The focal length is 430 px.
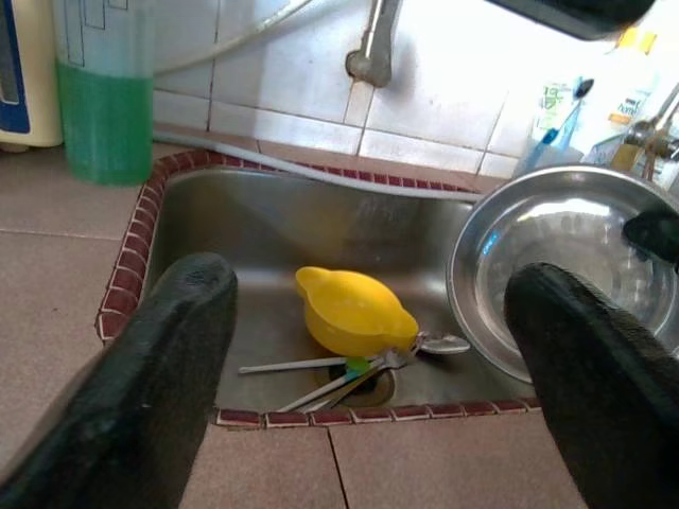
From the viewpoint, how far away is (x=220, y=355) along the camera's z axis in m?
0.090

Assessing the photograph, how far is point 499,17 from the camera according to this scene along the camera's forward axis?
0.518 meters

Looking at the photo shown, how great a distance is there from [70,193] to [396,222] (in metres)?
0.336

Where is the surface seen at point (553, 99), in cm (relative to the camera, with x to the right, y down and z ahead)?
(24.6, -18.2, 49.2)

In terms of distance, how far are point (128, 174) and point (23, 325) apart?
16.2 centimetres

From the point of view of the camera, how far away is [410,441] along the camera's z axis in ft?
0.618

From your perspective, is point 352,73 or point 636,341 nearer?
point 636,341

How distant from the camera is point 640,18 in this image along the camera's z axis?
52.9cm

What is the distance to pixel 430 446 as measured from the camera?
18.9 centimetres

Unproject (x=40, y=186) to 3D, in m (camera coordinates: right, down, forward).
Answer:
(-0.208, -0.048, 0.292)

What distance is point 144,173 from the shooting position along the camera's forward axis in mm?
335

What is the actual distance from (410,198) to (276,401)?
270 mm

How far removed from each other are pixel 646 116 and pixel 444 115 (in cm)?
34.5

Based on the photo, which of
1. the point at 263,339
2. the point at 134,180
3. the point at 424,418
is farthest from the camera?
the point at 263,339

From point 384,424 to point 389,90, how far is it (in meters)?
0.435

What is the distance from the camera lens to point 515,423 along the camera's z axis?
0.701ft

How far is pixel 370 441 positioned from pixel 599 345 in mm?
135

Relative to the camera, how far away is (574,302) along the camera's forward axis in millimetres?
79

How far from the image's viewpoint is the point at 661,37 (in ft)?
1.934

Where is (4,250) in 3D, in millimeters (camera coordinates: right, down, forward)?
(-182, -2, 228)

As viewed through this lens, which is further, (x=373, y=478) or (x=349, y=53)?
(x=349, y=53)

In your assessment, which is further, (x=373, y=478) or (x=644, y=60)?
(x=644, y=60)

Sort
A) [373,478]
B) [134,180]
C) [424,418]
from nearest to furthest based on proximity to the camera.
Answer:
[373,478] → [424,418] → [134,180]
